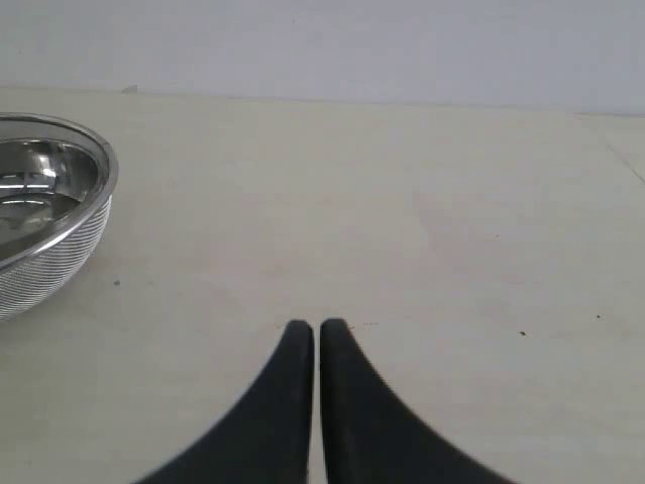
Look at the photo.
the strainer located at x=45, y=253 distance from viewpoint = 30 centimeters
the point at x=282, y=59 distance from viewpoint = 62 centimeters
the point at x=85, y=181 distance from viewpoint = 39 centimeters
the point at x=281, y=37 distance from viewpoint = 61 centimeters
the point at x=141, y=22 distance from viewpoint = 59 centimeters
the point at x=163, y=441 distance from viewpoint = 28 centimeters
